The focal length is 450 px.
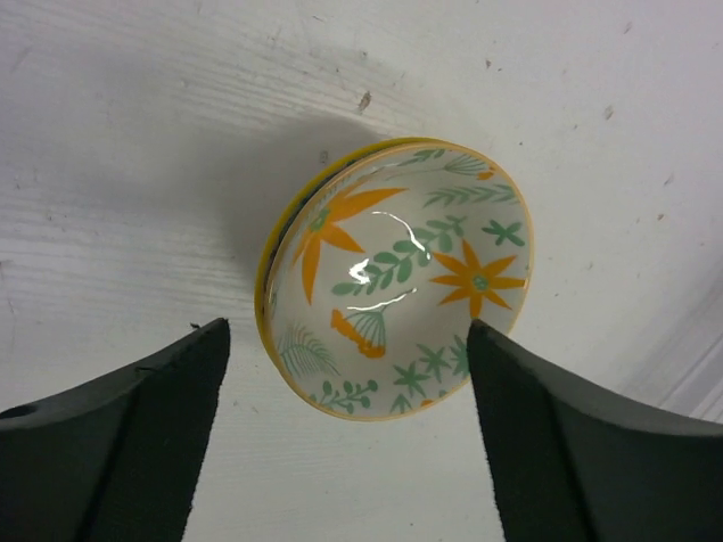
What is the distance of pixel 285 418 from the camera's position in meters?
0.258

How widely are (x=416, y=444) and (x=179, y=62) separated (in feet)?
0.889

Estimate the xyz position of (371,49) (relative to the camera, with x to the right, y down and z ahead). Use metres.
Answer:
(0.005, -0.100, 0.201)

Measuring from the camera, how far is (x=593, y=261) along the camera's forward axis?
1.036 feet

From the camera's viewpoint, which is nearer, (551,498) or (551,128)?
(551,498)

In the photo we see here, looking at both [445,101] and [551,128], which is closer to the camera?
[445,101]

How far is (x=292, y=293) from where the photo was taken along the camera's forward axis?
0.196 metres

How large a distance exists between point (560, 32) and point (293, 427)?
26.8cm

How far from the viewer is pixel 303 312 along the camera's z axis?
8.15 inches

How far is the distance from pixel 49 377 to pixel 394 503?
0.244 meters

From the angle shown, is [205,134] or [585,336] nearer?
[205,134]

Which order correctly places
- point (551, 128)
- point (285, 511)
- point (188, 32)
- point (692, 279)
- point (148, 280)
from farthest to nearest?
point (692, 279)
point (285, 511)
point (551, 128)
point (148, 280)
point (188, 32)

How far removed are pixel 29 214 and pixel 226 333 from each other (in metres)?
0.098

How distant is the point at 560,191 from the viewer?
278mm

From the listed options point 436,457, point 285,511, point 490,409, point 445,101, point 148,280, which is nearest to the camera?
point 490,409

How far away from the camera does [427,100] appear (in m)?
0.221

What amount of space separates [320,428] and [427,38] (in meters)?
0.224

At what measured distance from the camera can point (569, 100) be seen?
0.255 metres

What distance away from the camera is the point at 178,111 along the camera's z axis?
0.591 ft

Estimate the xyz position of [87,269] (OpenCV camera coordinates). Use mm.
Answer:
(-116, -1, 188)

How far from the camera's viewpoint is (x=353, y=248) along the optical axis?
0.212 m

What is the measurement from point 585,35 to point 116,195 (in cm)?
25.3

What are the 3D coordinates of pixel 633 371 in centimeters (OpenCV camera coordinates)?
(24.6, 9.1, 39.3)
